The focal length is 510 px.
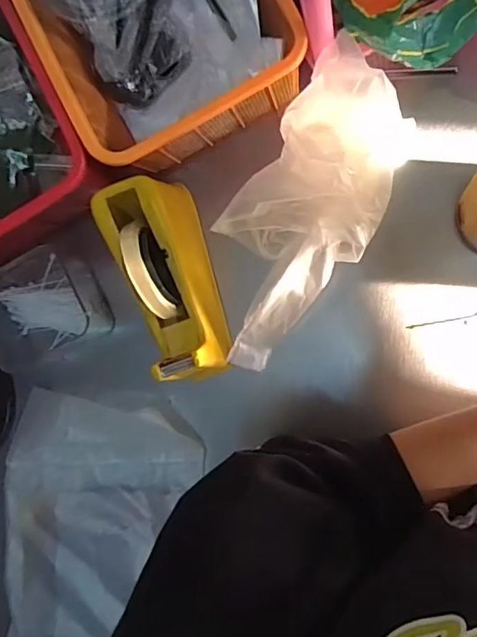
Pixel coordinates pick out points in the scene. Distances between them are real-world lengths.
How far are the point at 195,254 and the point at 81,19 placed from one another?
0.895 feet

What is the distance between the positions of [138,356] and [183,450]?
15.3 centimetres

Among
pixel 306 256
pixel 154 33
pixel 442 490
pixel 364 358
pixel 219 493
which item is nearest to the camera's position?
pixel 219 493

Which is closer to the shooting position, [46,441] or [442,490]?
[442,490]

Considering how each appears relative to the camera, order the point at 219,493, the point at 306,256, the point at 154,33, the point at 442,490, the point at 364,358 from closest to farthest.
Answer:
1. the point at 219,493
2. the point at 442,490
3. the point at 306,256
4. the point at 154,33
5. the point at 364,358

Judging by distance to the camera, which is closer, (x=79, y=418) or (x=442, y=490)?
(x=442, y=490)

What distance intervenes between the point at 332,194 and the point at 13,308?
37.2 cm

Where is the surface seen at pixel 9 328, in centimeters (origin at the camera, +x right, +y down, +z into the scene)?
(-23.4, 0.7, 59.0)

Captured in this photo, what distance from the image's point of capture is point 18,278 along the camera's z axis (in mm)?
577

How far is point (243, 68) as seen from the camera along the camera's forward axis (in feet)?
1.627

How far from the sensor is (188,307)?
0.499 metres

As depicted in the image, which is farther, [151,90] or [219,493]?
[151,90]

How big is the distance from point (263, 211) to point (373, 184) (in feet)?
0.379

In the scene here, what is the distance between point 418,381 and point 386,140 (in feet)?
0.819

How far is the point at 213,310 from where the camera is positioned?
1.727 feet

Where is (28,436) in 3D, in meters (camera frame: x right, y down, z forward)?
(-0.206, 0.116, 0.577)

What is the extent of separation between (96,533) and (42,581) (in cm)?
7.8

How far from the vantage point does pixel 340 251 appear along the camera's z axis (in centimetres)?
47.3

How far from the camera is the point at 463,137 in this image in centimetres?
49.5

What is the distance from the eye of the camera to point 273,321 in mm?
509

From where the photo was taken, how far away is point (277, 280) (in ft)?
1.567

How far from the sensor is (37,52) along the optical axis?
0.494m

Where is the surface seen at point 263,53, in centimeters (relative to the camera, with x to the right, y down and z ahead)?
(2.7, -26.3, 48.9)
